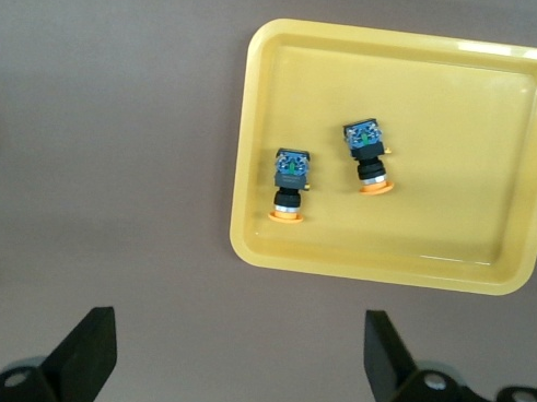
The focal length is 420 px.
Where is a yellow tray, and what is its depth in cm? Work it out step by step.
Location: (473, 115)
Edge pixels: (387, 281), (416, 34)
Size in pixels = sqrt((416 - 387)**2 + (281 - 34)**2) = 249 px
Actual size ~ 26.5 cm
Distance = focal length * actual size / size in pixels = 420 * 26.5 / 249 = 44.7 cm
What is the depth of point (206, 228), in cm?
49.5
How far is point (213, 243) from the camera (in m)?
0.498
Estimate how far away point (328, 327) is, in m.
0.509
